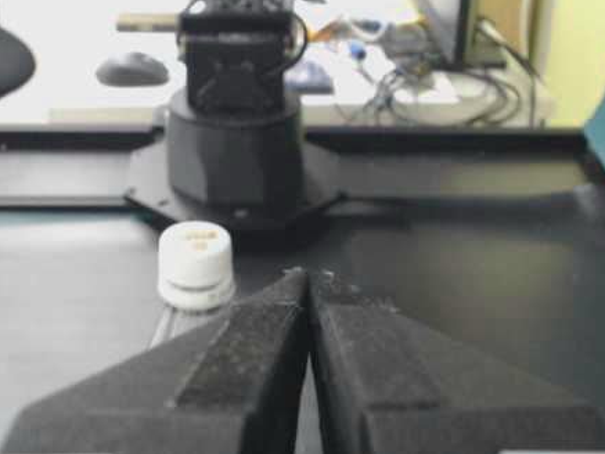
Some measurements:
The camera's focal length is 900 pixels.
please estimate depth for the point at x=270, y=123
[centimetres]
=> 73 centimeters
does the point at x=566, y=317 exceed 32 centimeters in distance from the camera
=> yes
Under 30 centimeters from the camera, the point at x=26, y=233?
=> no
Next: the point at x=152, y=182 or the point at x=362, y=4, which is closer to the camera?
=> the point at x=152, y=182
